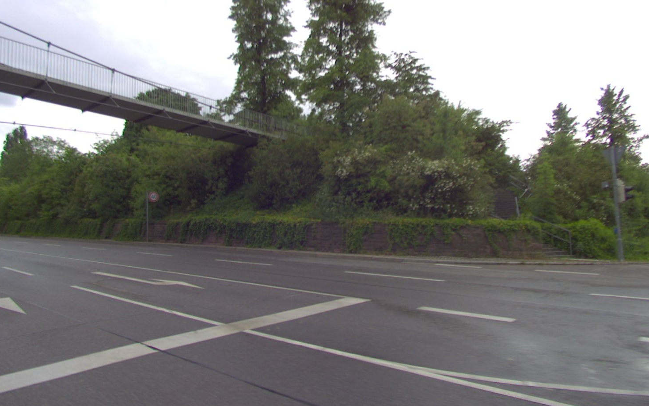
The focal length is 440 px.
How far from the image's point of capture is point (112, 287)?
398 inches

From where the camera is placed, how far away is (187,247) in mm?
23611

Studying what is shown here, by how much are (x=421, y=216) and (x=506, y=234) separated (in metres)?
3.10

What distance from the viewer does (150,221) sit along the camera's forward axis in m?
27.7

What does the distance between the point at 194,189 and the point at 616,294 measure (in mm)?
22647

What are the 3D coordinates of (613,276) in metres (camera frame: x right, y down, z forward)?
(7.26, 1.80, 11.30)

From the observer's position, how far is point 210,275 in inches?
480

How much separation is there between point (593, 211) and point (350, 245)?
1294cm

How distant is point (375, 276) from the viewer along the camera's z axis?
39.0 feet

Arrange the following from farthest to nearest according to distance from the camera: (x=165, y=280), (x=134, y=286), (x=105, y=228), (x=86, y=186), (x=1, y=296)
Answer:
(x=86, y=186), (x=105, y=228), (x=165, y=280), (x=134, y=286), (x=1, y=296)

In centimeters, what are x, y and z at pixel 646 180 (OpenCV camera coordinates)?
(2419, -164, 3410)

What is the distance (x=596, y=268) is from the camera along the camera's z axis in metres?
13.5

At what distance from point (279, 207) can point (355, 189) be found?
15.9 ft

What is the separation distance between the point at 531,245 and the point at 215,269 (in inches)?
452

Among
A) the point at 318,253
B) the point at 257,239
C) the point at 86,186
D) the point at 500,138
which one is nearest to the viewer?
the point at 318,253

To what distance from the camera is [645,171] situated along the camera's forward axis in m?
33.9

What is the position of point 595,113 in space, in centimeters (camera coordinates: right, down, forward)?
(2559, -819, 4267)

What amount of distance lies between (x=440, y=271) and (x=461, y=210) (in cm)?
513

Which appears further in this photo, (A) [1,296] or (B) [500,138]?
(B) [500,138]

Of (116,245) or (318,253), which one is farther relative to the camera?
(116,245)

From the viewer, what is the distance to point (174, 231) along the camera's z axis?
25.5 metres

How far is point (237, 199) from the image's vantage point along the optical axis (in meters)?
26.1

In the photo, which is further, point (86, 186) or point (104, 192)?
point (86, 186)
